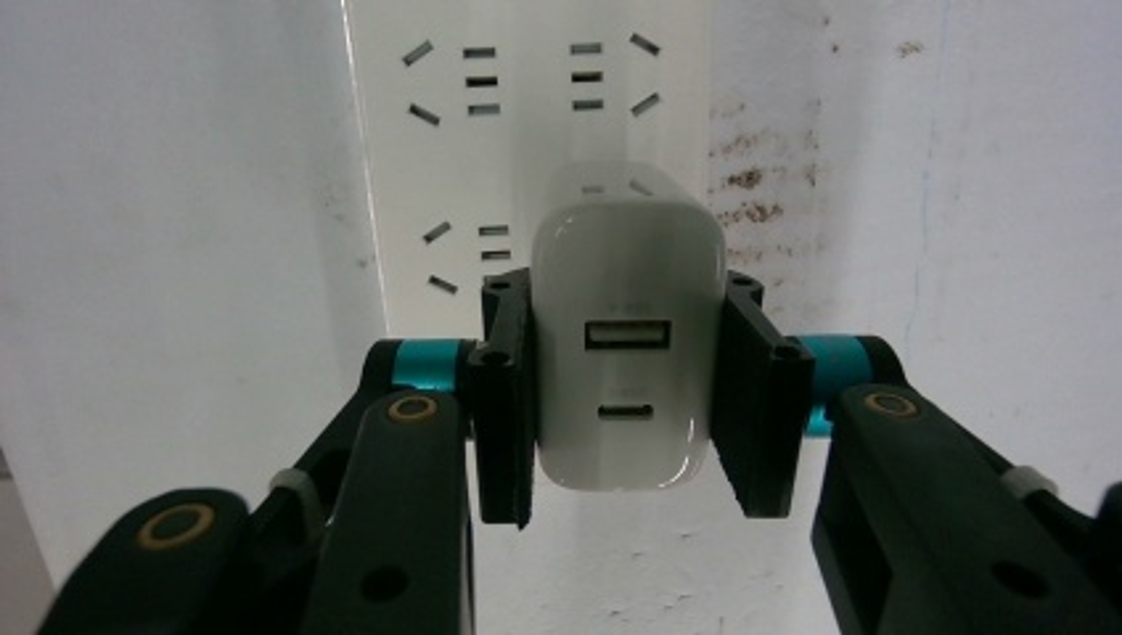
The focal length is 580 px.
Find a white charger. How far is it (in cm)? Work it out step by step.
Position in the image: (628, 239)
Edge pixels: (535, 325), (718, 325)
Size in pixels = 718 - 535 = 183 px
Physical size ≈ 3.1 cm
Distance = focal length × physical size / size in pixels = 580 × 3.1 / 183 = 9.8 cm
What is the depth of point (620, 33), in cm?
13.7
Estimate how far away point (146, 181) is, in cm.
16.4
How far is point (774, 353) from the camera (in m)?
0.083
